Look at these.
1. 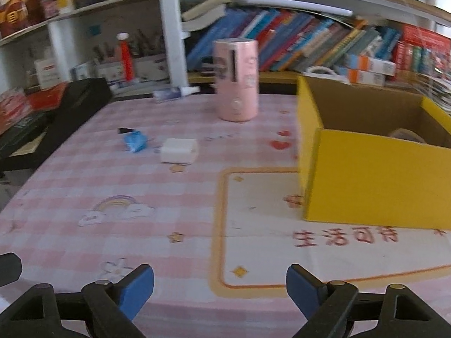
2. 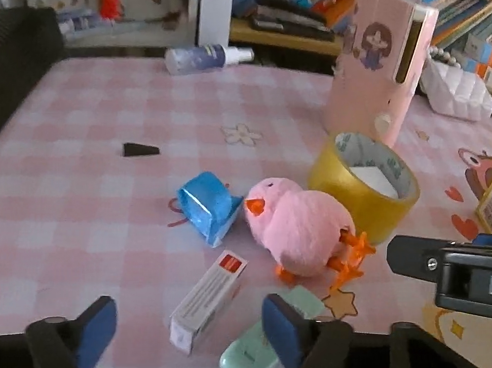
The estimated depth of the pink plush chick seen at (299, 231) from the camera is 20.9 centimeters.
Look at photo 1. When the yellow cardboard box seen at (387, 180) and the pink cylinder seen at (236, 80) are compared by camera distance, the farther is the pink cylinder.
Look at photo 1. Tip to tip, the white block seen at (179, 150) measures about 6.0 centimeters.
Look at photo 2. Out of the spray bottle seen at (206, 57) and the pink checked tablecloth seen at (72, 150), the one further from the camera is the spray bottle.
